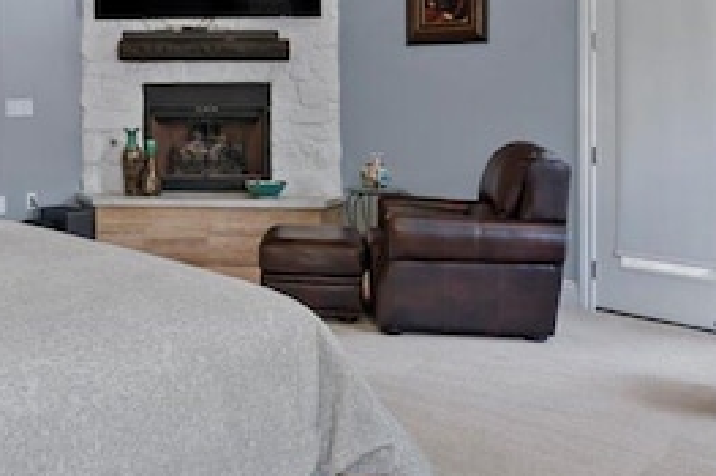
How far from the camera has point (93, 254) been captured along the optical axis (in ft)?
7.43

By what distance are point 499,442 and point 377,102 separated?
3.09 m

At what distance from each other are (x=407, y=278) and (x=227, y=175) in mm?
2260

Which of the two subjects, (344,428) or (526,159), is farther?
(526,159)

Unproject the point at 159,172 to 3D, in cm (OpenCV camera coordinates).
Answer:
(-141, -46, 577)

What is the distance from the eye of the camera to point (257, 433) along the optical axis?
5.76 ft

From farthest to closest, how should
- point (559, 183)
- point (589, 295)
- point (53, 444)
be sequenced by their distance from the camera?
point (589, 295) > point (559, 183) > point (53, 444)

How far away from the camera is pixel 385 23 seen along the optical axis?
551 cm

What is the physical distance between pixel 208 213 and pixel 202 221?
0.21 ft

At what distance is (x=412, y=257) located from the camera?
158 inches

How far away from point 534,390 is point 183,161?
10.5ft

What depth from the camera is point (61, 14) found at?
5346 mm

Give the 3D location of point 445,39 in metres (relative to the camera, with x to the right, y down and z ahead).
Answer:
(0.50, -1.23, 5.23)

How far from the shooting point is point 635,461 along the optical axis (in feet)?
9.57

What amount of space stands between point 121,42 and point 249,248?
167cm

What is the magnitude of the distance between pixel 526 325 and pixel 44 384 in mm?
3058

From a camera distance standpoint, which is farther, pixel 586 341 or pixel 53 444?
pixel 586 341

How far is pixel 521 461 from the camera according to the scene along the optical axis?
2.83 meters

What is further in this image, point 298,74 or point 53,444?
point 298,74

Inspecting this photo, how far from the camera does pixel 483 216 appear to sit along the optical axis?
438 centimetres

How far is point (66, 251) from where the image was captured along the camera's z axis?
2291mm

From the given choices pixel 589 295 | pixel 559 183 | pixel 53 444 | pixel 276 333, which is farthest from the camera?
pixel 589 295

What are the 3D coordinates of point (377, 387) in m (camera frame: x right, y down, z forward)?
(0.04, 0.55, 3.38)
